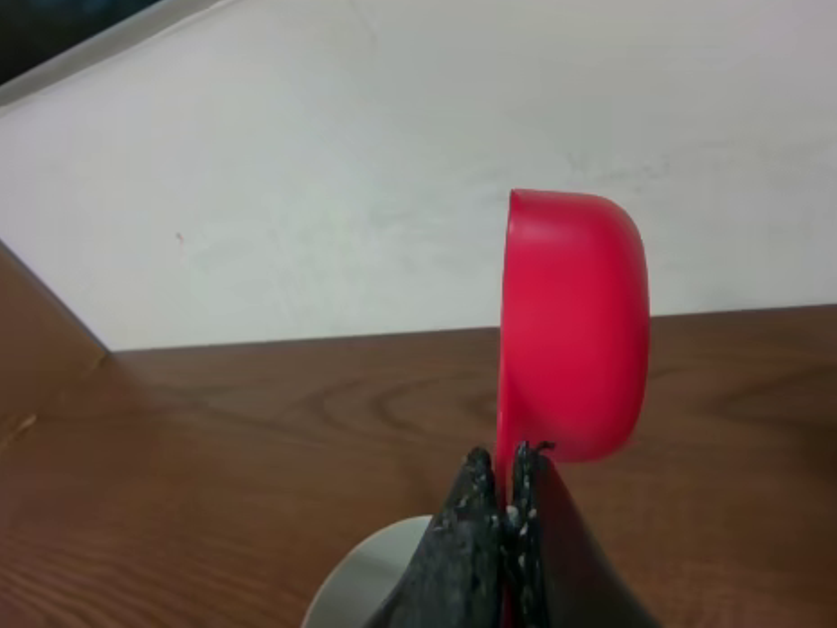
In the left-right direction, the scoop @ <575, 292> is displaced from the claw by 0.6 in to the right.
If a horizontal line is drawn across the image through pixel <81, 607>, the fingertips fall above it.
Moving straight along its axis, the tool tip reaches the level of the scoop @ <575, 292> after 0.9 in.
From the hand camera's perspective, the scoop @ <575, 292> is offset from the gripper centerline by 1.2 in up.
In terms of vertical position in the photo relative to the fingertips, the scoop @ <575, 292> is further up.
